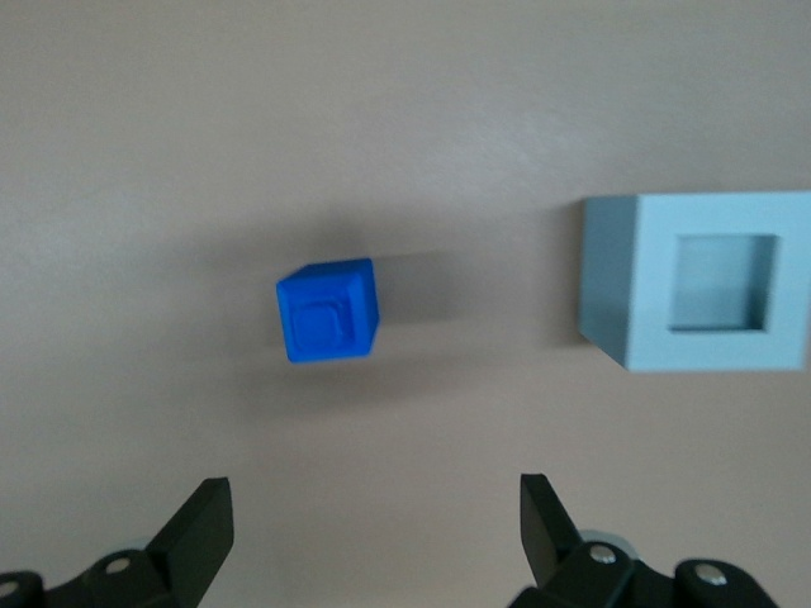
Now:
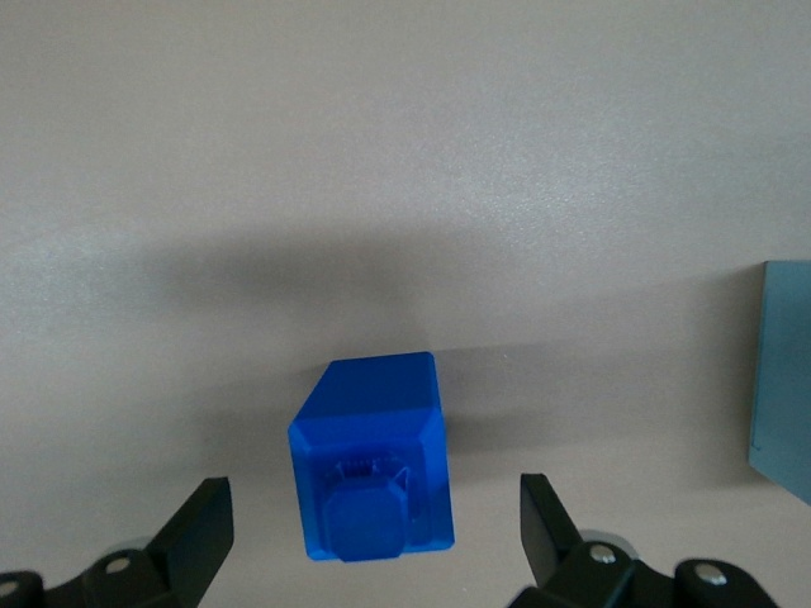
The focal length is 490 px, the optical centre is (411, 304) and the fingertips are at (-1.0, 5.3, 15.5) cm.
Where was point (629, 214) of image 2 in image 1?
[496, 167]
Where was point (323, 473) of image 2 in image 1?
[295, 308]
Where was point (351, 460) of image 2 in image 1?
[310, 300]
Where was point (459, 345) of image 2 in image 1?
[389, 253]
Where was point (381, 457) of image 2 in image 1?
[326, 298]
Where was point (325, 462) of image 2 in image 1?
[296, 303]
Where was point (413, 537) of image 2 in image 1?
[343, 343]
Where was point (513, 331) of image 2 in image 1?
[424, 244]
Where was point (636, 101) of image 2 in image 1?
[499, 93]
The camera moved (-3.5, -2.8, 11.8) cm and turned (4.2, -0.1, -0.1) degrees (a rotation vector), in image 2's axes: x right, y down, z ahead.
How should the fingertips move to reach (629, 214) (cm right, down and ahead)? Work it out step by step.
In image 1: (496, 167)
Lens distortion: small
Corrected for the turn = (496, 167) rotated by (-4.2, 0.1, 0.1) degrees = (496, 205)
Parallax in x = 496 - 629 = -133 px
Pixels from centre = 496 - 411 = 85 px
Depth = (focal length * move right - pixels from centre * move ahead) / parallax = (490 * (-3.5) - 85 * 11.8) / (-133) = (-1715 - 1003) / (-133) = -2718 / (-133) = 20.4 cm
Right of the camera = (x - centre x) * depth / focal length = (629 - 411) * 20.4 / 490 = 9.1 cm
Down from the camera = (y - centre y) * depth / focal length = (214 - 304) * 20.4 / 490 = -3.7 cm
From the fingertips = (right, down, depth) - fingertips = (9.1, -3.7, 20.4) - (-1.0, 5.3, 15.5) = (10.1, -9.0, 4.9) cm
Would closing now pinch that exact spot? no
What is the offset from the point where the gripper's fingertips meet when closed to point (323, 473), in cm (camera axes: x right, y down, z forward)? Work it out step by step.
In image 1: (295, 308)
Lens distortion: small
Corrected for the turn = (295, 308) rotated by (-4.2, 0.1, 0.1) degrees = (295, 344)
Parallax in y = 344 - 473 = -129 px
Pixels from centre = 344 - 304 = 40 px
Depth = (focal length * move down - pixels from centre * move ahead) / parallax = (490 * (-2.8) - 40 * 11.8) / (-129) = (-1372 - 472) / (-129) = -1844 / (-129) = 14.3 cm
Right of the camera = (x - centre x) * depth / focal length = (323 - 411) * 14.3 / 490 = -2.6 cm
Down from the camera = (y - centre y) * depth / focal length = (473 - 304) * 14.3 / 490 = 4.9 cm
From the fingertips = (right, down, depth) - fingertips = (-2.6, 4.9, 14.3) - (-1.0, 5.3, 15.5) = (-1.6, -0.4, -1.2) cm
Would closing now pinch that exact spot? yes
